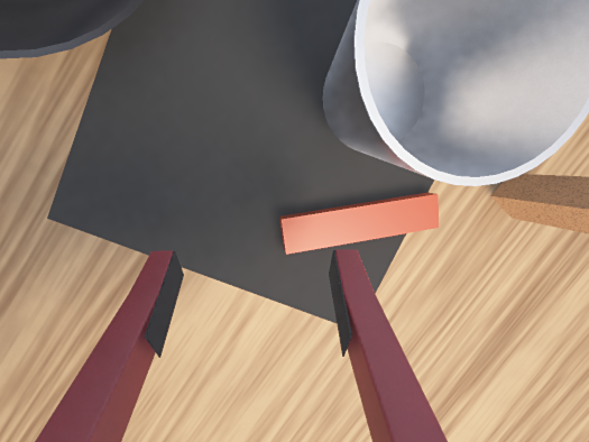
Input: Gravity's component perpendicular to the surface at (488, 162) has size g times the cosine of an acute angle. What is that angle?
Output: 80 degrees
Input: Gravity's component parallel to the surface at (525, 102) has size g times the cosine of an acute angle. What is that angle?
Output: 10 degrees
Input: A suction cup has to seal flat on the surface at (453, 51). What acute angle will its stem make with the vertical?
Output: 80 degrees
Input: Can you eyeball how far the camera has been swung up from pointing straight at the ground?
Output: 16 degrees
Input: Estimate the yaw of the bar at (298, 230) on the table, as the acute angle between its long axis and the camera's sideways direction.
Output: 7 degrees
